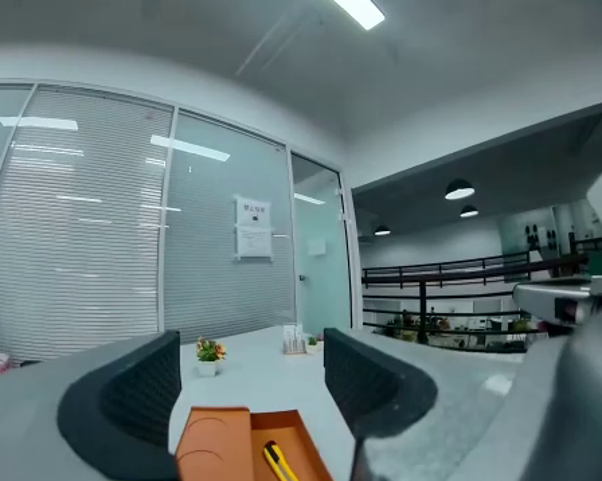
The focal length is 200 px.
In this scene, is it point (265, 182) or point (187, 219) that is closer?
point (187, 219)

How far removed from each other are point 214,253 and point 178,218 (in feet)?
1.091

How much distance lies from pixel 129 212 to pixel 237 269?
31.30 inches

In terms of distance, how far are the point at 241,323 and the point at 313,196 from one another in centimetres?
143.7

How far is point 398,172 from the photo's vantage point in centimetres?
216.9

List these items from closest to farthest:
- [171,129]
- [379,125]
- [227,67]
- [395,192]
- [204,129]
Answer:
[171,129] → [204,129] → [227,67] → [379,125] → [395,192]

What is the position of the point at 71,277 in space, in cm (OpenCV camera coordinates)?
(-116.2, 21.3, 63.0)

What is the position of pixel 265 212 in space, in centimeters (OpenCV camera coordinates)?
(-27.8, -22.0, 158.7)

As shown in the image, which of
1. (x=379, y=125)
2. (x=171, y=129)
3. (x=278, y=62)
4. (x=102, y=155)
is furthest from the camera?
(x=379, y=125)

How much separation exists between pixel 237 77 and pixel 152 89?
0.862m

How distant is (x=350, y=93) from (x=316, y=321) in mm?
3055

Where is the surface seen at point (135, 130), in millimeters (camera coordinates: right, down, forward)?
(-1040, -728, 928)

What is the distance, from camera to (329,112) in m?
2.540

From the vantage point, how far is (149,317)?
0.910m

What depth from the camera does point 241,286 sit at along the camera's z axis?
1.365 meters

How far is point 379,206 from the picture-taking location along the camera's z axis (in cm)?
583.4

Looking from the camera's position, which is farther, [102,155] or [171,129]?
[171,129]

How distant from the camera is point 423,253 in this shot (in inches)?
220.82

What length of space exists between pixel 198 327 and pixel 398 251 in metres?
6.120

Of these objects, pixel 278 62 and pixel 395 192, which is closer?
pixel 278 62

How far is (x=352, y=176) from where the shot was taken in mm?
2565

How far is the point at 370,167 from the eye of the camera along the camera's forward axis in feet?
7.854

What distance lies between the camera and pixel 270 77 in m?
1.852
